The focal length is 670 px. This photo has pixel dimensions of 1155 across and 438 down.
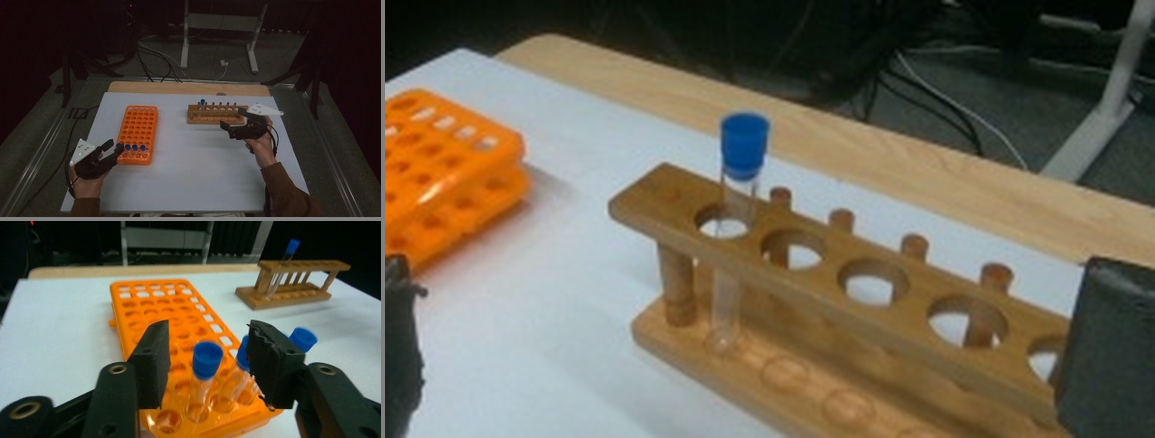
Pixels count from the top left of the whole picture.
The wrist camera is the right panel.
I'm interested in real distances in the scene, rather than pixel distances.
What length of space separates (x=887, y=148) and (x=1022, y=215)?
0.10 m

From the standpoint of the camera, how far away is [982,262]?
1.169 ft

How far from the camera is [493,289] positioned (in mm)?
339

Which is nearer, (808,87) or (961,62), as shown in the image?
(808,87)

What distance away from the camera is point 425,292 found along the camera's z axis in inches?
13.17

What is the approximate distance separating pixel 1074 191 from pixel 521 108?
38.6cm

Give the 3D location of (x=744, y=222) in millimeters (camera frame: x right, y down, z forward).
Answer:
(-10, 1, 243)

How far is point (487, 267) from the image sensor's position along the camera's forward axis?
35.2 centimetres

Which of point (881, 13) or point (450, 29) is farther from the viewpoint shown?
point (881, 13)

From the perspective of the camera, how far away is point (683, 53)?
1.63 meters

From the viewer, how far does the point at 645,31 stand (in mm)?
1603

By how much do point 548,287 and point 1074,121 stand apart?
160.2 centimetres

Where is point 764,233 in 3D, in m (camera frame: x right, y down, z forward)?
(-0.002, 0.006, 0.240)

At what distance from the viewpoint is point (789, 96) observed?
1.75 meters

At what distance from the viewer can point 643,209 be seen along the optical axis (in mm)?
254

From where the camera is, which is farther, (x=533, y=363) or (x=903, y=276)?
(x=533, y=363)

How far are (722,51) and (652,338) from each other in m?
1.40
